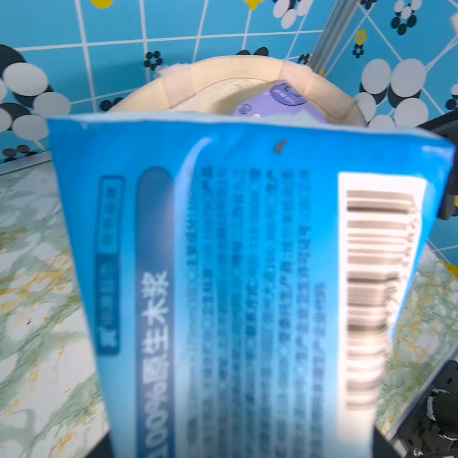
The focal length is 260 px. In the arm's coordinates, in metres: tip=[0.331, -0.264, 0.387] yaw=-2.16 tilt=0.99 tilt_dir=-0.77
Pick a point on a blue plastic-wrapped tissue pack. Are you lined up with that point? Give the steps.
Blue plastic-wrapped tissue pack: at (247, 231)
Where the gripper would land if it went straight down: (177, 363)
Gap right in the image ≈ -0.014 m, after correcting for the viewing angle (in raw pixels, the point is right of the landing spot)
Gap up in the image ≈ 0.021 m
Image right, in the arm's axes = (cos(yaw), sin(yaw)) = (cos(-2.16), sin(-2.16)) = (-0.556, -0.831)
Image up, in the arm's axes = (-sin(yaw), cos(yaw)) = (0.831, -0.556)
Move = gap right * image right + gap up * image up = -0.014 * (-0.556, -0.831) + 0.021 * (0.831, -0.556) = (0.025, 0.000) m
Goal = tip + move = (0.331, -0.264) + (0.025, 0.000) = (0.356, -0.264) m
Length of the move = sqrt(0.025^2 + 0.000^2) = 0.025 m
Lined up (within 0.02 m)? 0.025 >= 0.02, so no
